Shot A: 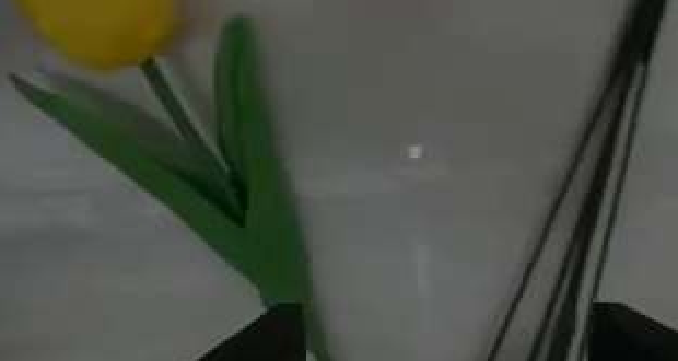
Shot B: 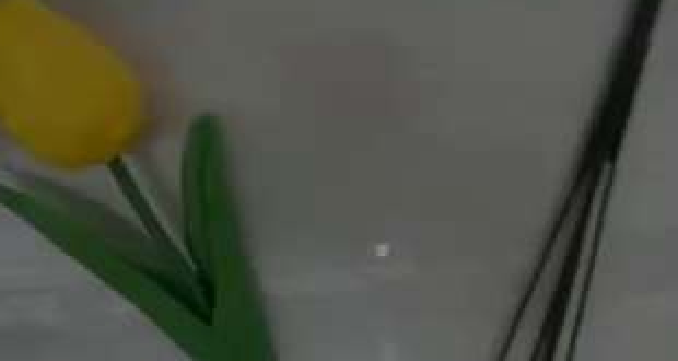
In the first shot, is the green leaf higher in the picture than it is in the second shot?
Yes

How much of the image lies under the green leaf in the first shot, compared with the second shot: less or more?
More

